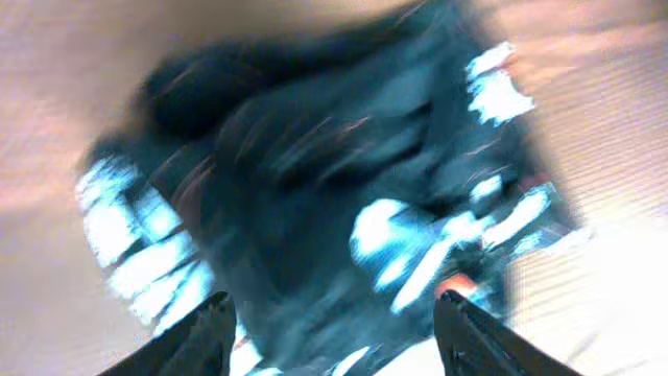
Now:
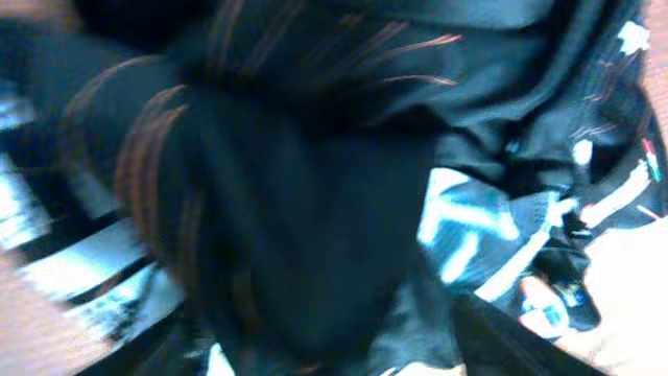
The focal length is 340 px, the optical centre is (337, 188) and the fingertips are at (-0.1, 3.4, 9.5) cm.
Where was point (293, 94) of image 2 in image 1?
[269, 166]
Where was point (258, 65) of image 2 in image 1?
[247, 150]
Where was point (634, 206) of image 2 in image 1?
[538, 225]
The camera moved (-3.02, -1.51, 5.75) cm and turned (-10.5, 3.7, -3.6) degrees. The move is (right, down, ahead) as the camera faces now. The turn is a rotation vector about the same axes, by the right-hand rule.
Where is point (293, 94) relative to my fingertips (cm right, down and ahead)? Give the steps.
In image 1: (269, 166)
Lens distortion: small
Corrected for the turn = (269, 166) rotated by (10.5, -3.7, 3.6) degrees = (247, 96)
Shift in x = 247 - 293 = -46 px
Pixels from centre = 247 - 337 = -90 px
Depth = (focal length * move right - pixels from centre * move ahead) / shift = (340 * (-3.02) - (-90) * 5.75) / (-46) = (-1026.8 - (-517.5)) / (-46) = -509.3 / (-46) = 11.1 cm
Right of the camera = (x - centre x) * depth / focal length = (293 - 337) * 11.1 / 340 = -1.4 cm
Down from the camera = (y - centre y) * depth / focal length = (94 - 188) * 11.1 / 340 = -3.1 cm
From the fingertips = (right, down, depth) - fingertips = (-1.4, -3.1, 11.1) - (-0.1, 3.4, 9.5) = (-1.3, -6.5, 1.6) cm
Is that point where the fingertips would close? no
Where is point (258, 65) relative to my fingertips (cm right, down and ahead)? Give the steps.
In image 1: (247, 150)
Lens distortion: small
Corrected for the turn = (247, 150) rotated by (10.5, -3.7, 3.6) degrees = (224, 77)
Shift in x = 224 - 258 = -34 px
Pixels from centre = 224 - 337 = -113 px
Depth = (focal length * move right - pixels from centre * move ahead) / shift = (340 * (-3.02) - (-113) * 5.75) / (-34) = (-1026.8 - (-649.75)) / (-34) = -377.05 / (-34) = 11.1 cm
Right of the camera = (x - centre x) * depth / focal length = (258 - 337) * 11.1 / 340 = -2.6 cm
Down from the camera = (y - centre y) * depth / focal length = (65 - 188) * 11.1 / 340 = -4.0 cm
From the fingertips = (right, down, depth) - fingertips = (-2.6, -4.0, 11.1) - (-0.1, 3.4, 9.5) = (-2.5, -7.4, 1.6) cm
Is that point where the fingertips would close? no
